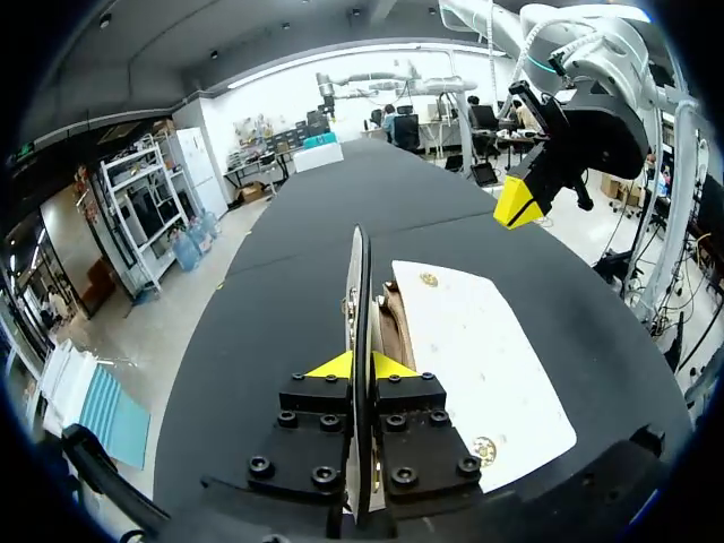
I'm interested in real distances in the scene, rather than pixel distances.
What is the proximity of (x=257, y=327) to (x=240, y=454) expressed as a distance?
0.20m

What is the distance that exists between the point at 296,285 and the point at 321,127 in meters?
4.93

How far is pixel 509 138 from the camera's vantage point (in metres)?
1.45

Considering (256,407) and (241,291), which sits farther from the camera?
(241,291)

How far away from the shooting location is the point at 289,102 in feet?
13.67

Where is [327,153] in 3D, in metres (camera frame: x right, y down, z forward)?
(-0.217, -0.734, 1.384)

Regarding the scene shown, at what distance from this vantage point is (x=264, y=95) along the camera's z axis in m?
4.01

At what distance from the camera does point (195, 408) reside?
223 millimetres

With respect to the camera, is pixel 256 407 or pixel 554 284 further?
pixel 554 284

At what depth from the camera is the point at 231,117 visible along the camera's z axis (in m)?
4.13

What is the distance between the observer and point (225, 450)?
17.7 cm

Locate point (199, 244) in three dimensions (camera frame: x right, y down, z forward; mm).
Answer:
(-2238, -335, 2753)

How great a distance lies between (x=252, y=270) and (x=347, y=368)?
451 mm

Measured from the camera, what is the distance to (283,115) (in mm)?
4309

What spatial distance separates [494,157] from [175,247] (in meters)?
5.34

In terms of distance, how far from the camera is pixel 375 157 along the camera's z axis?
1245mm

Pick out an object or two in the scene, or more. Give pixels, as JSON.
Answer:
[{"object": "bag", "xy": [476, 338]}]

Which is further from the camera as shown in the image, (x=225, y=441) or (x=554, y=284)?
(x=554, y=284)
